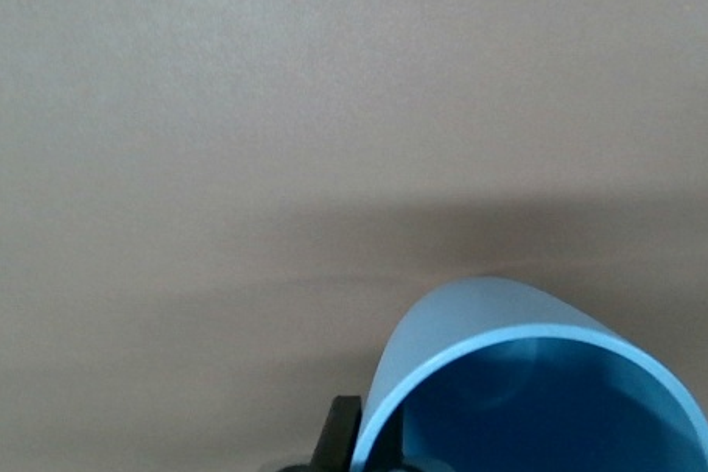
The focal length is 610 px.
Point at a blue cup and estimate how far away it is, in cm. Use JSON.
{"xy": [512, 385], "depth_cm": 24.8}
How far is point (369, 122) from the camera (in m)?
0.252
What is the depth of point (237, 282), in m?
0.262
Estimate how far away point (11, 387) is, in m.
0.265
